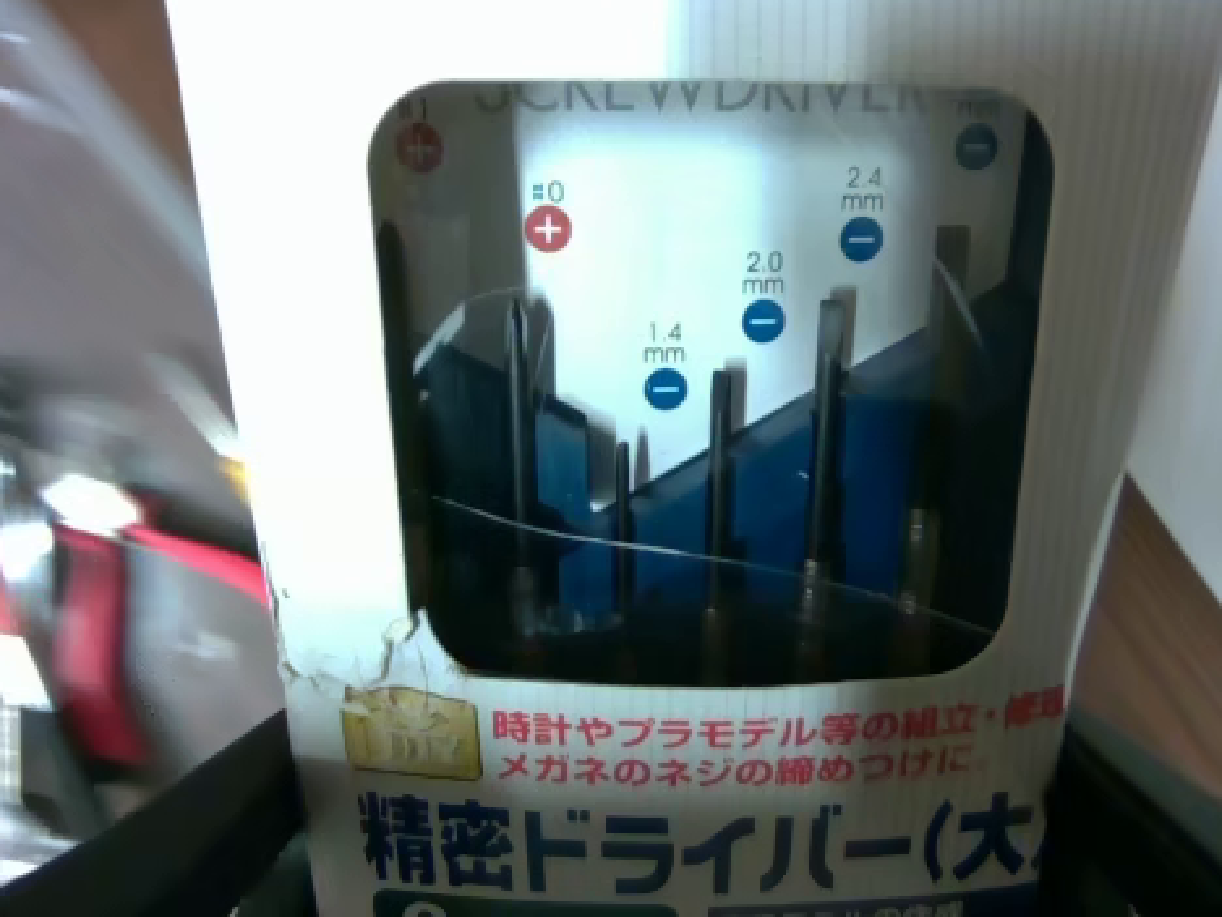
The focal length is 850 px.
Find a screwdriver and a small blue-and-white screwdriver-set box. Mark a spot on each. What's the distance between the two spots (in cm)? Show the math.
Screwdriver: at (716, 615), depth ≈ 7.3 cm
Small blue-and-white screwdriver-set box: at (693, 252), depth ≈ 7.0 cm
Gap in the image plane ≈ 3.1 cm
Depth gap = 7.3 - 7.0 = 0.3 cm
Straight-line distance = √(gap in the image plane² + depth gap²) = √(3.1² + 0.3²) = 3.1 cm
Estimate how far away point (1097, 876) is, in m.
0.07
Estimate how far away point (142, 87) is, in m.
0.29
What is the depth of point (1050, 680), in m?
0.07
